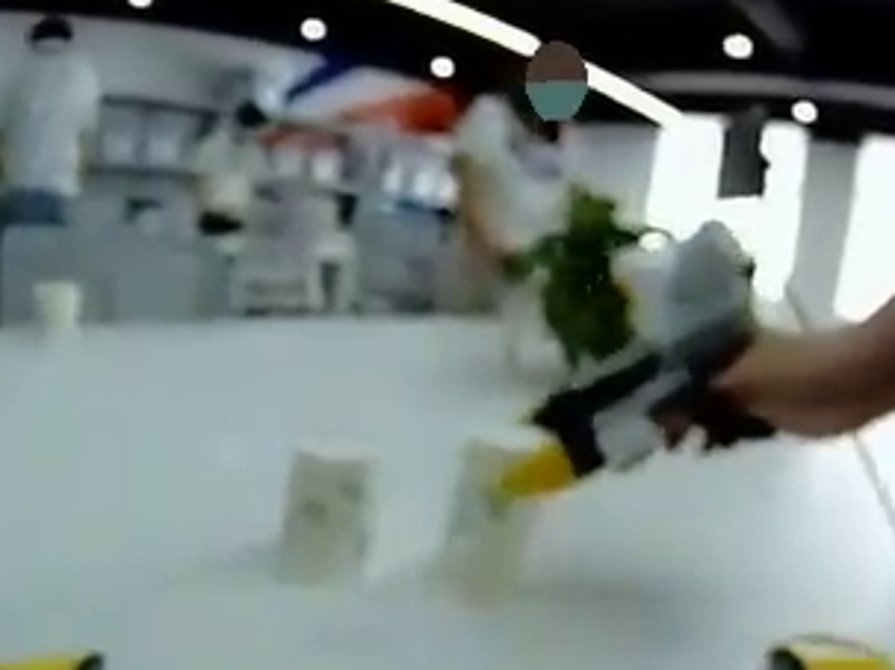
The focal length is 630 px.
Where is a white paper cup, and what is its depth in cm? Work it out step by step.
Location: (329, 523)
Edge pixels: (285, 511), (373, 519)
Apparent size = √((373 − 285)² + (519 − 511)²) = 88 px
Real size ≈ 5.6 cm
Depth = focal length × real size / apparent size = 630 × 5.6 / 88 = 40.1 cm
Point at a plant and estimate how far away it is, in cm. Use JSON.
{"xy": [583, 302], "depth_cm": 88.1}
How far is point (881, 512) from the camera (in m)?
0.607
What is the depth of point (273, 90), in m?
4.788
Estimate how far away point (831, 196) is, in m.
4.309
